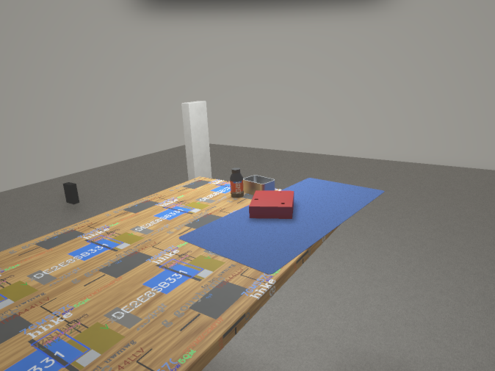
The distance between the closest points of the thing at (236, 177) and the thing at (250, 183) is 1.8 cm.
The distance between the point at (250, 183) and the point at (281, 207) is 25.4 cm.
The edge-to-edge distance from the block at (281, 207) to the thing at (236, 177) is 7.1 cm.
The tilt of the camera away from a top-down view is 73 degrees.
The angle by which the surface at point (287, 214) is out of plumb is 0 degrees.
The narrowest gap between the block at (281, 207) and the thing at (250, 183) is 4.4 cm.
